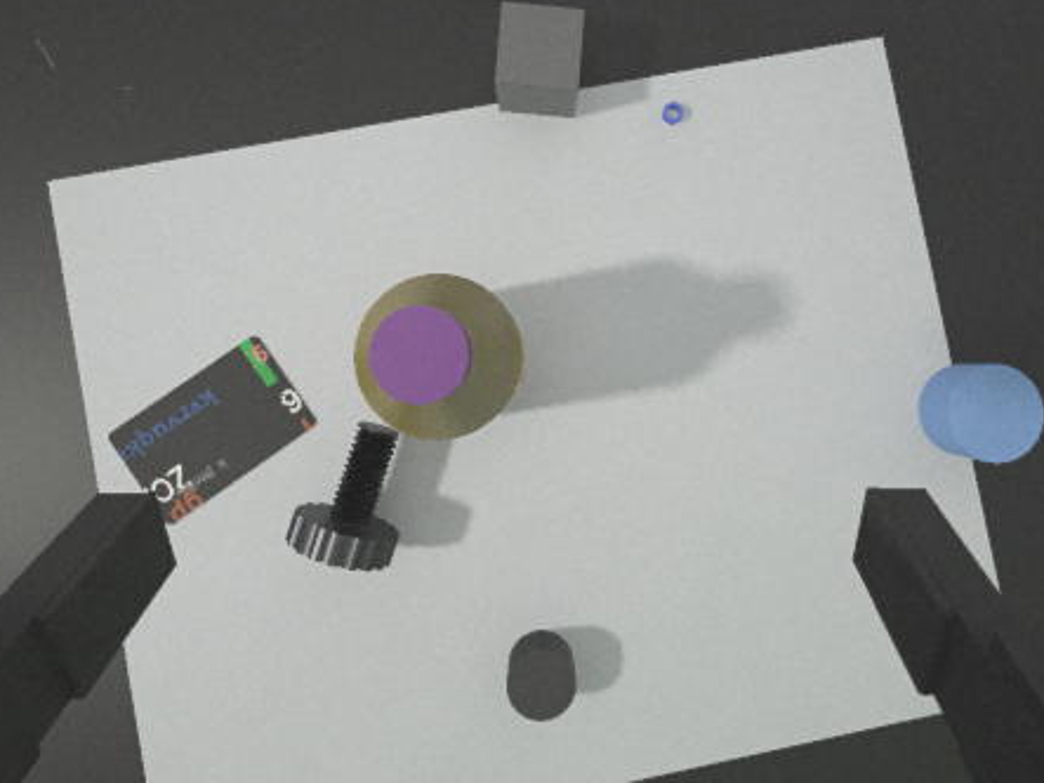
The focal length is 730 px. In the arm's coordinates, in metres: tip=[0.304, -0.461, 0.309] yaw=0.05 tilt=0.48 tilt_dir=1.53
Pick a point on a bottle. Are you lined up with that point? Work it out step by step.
Bottle: pixel (439, 357)
Where the gripper would land: (529, 415)
Offset right in the image: about -0.026 m
Offset up in the image: about 0.027 m
Image right, in the arm's axes = (cos(yaw), sin(yaw)) = (cos(0.05), sin(0.05)) = (0.999, 0.050)
Image up, in the arm's axes = (-sin(yaw), cos(yaw)) = (-0.050, 0.999)
Move = offset right * image right + offset up * image up = -0.026 * (0.999, 0.050) + 0.027 * (-0.050, 0.999) = (-0.027, 0.026) m
Goal = tip + move = (0.304, -0.461) + (-0.027, 0.026) = (0.277, -0.435) m
Length of the move = sqrt((-0.027)^2 + 0.026^2) = 0.037 m
Lined up (within 0.02 m)? 0.037 >= 0.02, so no
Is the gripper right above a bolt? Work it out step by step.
Bolt: pixel (349, 517)
Where the gripper would land: (529, 415)
Offset right in the image: about -0.080 m
Offset up in the image: about -0.042 m
Image right, in the arm's axes = (cos(yaw), sin(yaw)) = (cos(0.05), sin(0.05)) = (0.999, 0.050)
Image up, in the arm's axes = (-sin(yaw), cos(yaw)) = (-0.050, 0.999)
Move = offset right * image right + offset up * image up = -0.080 * (0.999, 0.050) + (-0.042) * (-0.050, 0.999) = (-0.078, -0.046) m
Goal = tip + move = (0.304, -0.461) + (-0.078, -0.046) = (0.226, -0.507) m
Length of the move = sqrt((-0.078)^2 + (-0.046)^2) = 0.091 m
Lined up (within 0.02 m)? 0.091 >= 0.02, so no
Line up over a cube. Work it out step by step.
Cube: pixel (538, 60)
Where the gripper would land: (529, 415)
Offset right in the image: about 0.005 m
Offset up in the image: about 0.163 m
Image right, in the arm's axes = (cos(yaw), sin(yaw)) = (cos(0.05), sin(0.05)) = (0.999, 0.050)
Image up, in the arm's axes = (-sin(yaw), cos(yaw)) = (-0.050, 0.999)
Move = offset right * image right + offset up * image up = 0.005 * (0.999, 0.050) + 0.163 * (-0.050, 0.999) = (-0.003, 0.163) m
Goal = tip + move = (0.304, -0.461) + (-0.003, 0.163) = (0.301, -0.298) m
Length of the move = sqrt((-0.003)^2 + 0.163^2) = 0.163 m
Already lined up (within 0.02 m)? 0.163 >= 0.02, so no
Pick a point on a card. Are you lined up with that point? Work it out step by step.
Card: pixel (213, 430)
Where the gripper would land: (529, 415)
Offset right in the image: about -0.153 m
Offset up in the image: about -0.005 m
Image right, in the arm's axes = (cos(yaw), sin(yaw)) = (cos(0.05), sin(0.05)) = (0.999, 0.050)
Image up, in the arm's axes = (-sin(yaw), cos(yaw)) = (-0.050, 0.999)
Move = offset right * image right + offset up * image up = -0.153 * (0.999, 0.050) + (-0.005) * (-0.050, 0.999) = (-0.153, -0.013) m
Goal = tip + move = (0.304, -0.461) + (-0.153, -0.013) = (0.151, -0.474) m
Length of the move = sqrt((-0.153)^2 + (-0.013)^2) = 0.154 m
Lined up (within 0.02 m)? 0.154 >= 0.02, so no
